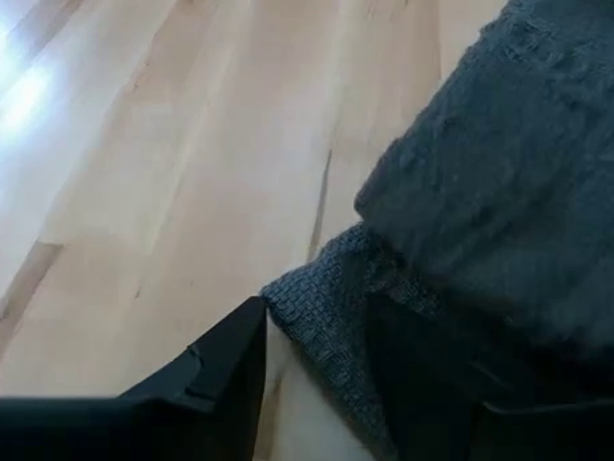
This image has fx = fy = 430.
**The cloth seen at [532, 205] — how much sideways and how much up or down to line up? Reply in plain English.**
Move the gripper 5 cm right and 3 cm up.

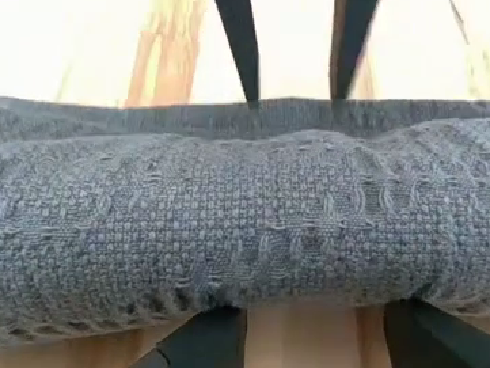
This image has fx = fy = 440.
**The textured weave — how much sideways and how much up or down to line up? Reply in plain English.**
Move the gripper 5 cm left and 3 cm up.

